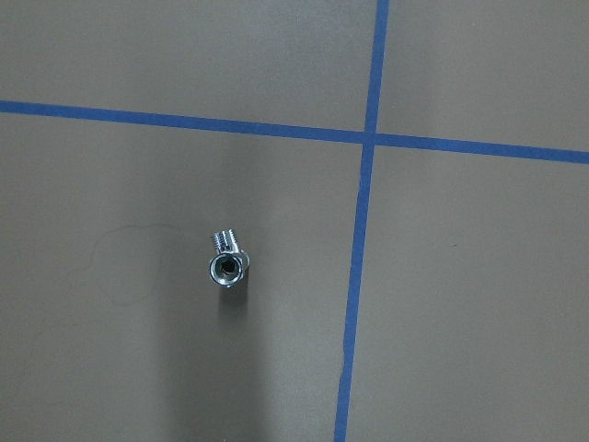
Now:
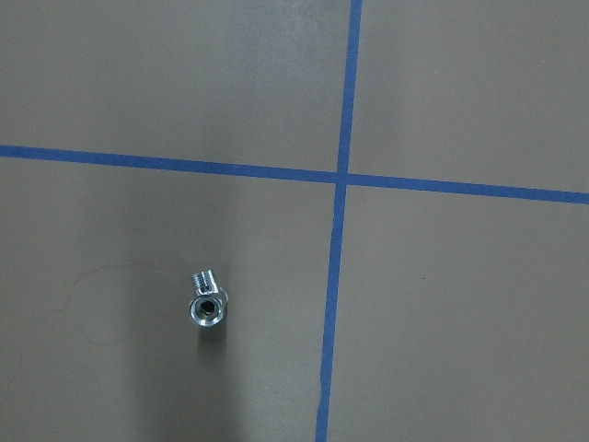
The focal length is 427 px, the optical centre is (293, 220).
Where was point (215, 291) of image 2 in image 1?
[236, 251]
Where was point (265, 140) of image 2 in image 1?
[289, 98]
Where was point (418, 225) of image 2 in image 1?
[450, 188]
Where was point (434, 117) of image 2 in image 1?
[471, 73]
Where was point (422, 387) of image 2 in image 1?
[451, 358]
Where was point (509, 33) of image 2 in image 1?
out of view
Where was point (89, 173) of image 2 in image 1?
[111, 132]
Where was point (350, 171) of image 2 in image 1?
[378, 131]
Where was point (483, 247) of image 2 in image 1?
[521, 213]
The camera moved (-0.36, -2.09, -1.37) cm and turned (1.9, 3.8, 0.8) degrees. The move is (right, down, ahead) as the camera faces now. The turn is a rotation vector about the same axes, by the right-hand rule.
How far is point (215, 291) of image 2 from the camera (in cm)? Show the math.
Same point in image 1: (236, 251)
Lens distortion: small
Without the rotation = (236, 251) rotated by (-1.9, -3.8, -0.8) degrees = (207, 267)
Parallax in y = 267 - 291 = -24 px
Pixels from centre = 267 - 220 = 47 px
Depth = (focal length * move down - pixels from centre * move ahead) / parallax = (427 * (-2.09) - 47 * (-1.37)) / (-24) = (-892.43 - (-64.39)) / (-24) = -828.04 / (-24) = 34.5 cm
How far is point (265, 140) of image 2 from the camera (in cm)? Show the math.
Same point in image 1: (289, 98)
Lens distortion: small
Without the rotation = (289, 98) rotated by (-1.9, -3.8, -0.8) degrees = (259, 113)
Parallax in y = 113 - 140 = -27 px
Pixels from centre = 113 - 220 = -107 px
Depth = (focal length * move down - pixels from centre * move ahead) / parallax = (427 * (-2.09) - (-107) * (-1.37)) / (-27) = (-892.43 - 146.59) / (-27) = -1039.02 / (-27) = 38.5 cm
